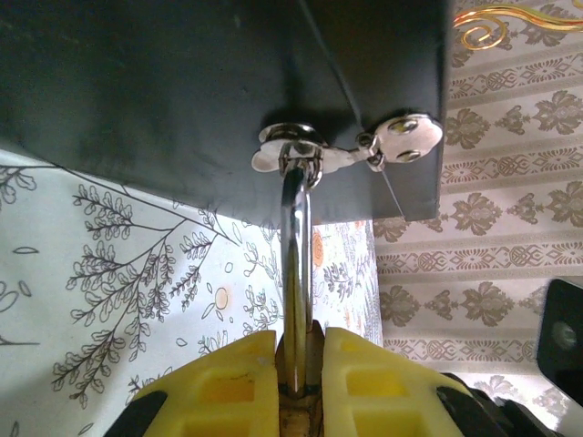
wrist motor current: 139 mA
1. Now find how far the metal hasp seen at column 301, row 155 is from the spot at column 143, row 238.
Around 0.063 meters
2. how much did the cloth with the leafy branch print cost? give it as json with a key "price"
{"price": "can't tell from the photo"}
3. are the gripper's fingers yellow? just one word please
yes
4. Range to the metal hasp seen at column 301, row 155?
Around 0.070 meters
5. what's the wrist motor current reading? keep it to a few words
it's 139 mA
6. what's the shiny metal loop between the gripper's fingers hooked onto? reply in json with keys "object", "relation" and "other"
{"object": "shiny metal loop", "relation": "hooked onto", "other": "metal hasp on the dark box"}
